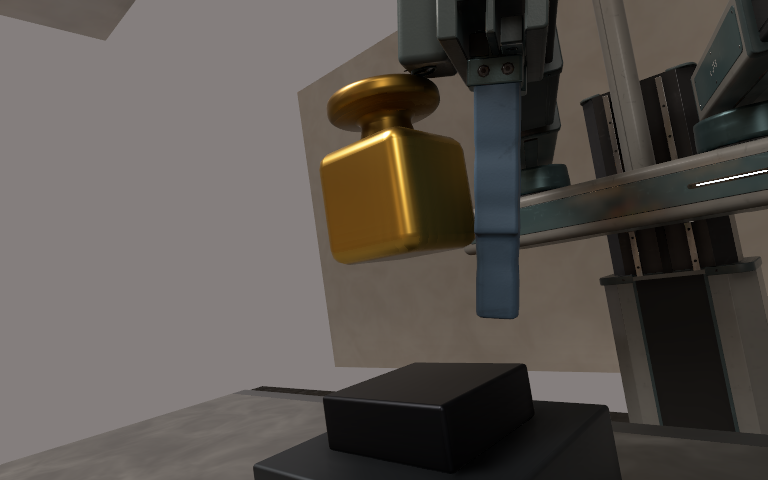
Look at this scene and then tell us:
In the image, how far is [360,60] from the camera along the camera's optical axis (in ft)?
17.641

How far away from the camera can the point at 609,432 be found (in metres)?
0.219

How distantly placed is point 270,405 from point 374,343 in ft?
16.249

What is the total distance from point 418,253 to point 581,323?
399.8 cm

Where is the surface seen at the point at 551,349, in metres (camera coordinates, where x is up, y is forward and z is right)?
(-0.926, 4.002, 1.416)

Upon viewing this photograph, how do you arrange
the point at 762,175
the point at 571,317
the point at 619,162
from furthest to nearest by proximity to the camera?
the point at 571,317 → the point at 619,162 → the point at 762,175

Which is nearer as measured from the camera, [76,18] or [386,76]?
[386,76]

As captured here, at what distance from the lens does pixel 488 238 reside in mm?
201

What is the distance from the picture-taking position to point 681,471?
0.825 ft

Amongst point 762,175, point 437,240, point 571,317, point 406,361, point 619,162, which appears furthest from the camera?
point 406,361

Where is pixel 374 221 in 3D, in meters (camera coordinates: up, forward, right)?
(0.008, 0.202, -0.004)

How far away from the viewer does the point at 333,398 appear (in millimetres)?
214

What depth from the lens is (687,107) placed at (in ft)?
2.932

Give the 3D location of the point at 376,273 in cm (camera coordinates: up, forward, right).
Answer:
(-37.8, 533.7, -8.5)

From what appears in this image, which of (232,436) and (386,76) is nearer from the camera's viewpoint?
(386,76)

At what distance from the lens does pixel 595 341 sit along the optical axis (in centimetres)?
375.7

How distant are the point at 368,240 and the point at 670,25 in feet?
13.176

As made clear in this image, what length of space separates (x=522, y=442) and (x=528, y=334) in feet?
13.745

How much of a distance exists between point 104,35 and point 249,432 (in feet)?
16.074

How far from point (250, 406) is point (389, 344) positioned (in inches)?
188.58

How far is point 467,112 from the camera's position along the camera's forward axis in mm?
4462

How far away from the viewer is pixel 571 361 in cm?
389.1

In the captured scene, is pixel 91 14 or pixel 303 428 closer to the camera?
pixel 303 428
